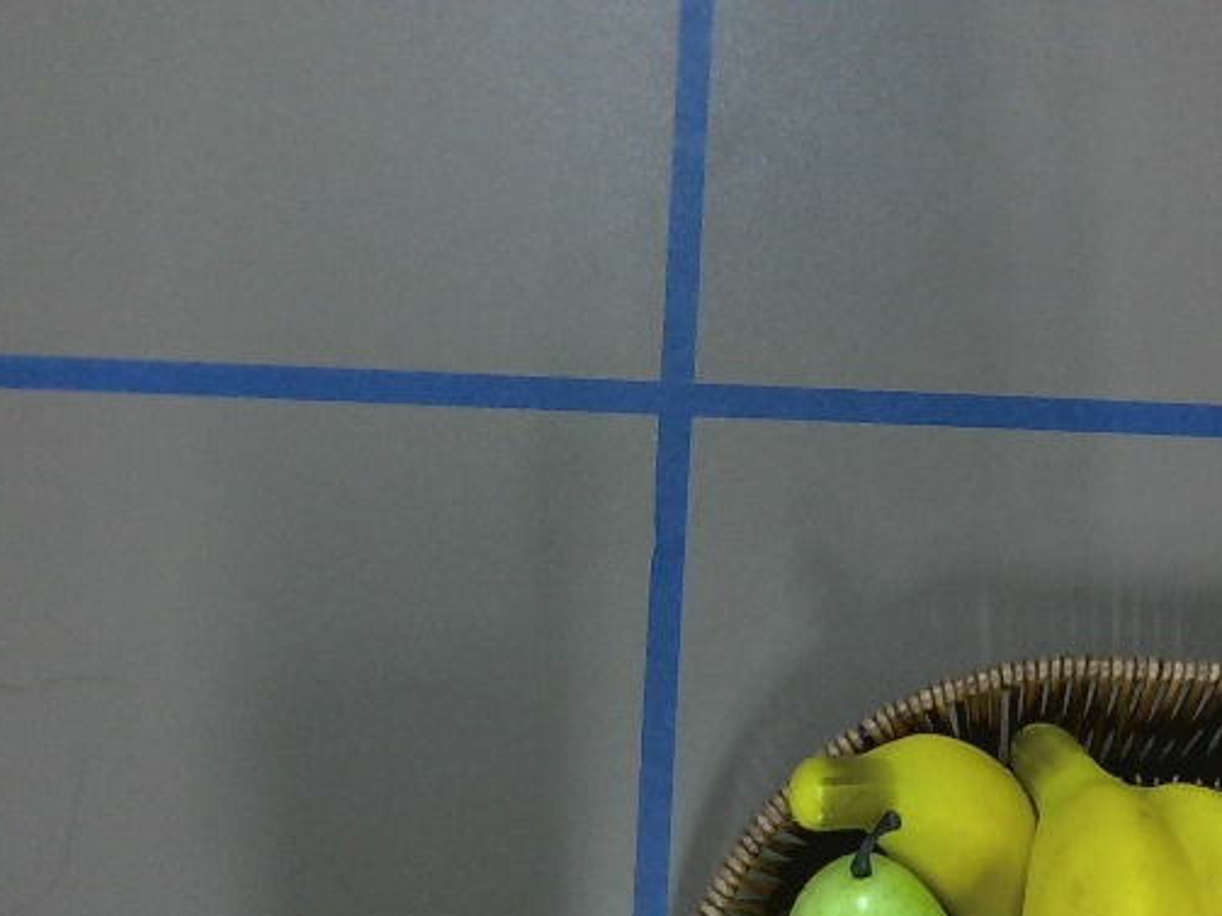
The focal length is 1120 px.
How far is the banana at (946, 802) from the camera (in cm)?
29.0
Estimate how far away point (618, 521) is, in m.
0.338
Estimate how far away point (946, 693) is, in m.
0.298
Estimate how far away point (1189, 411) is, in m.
0.345
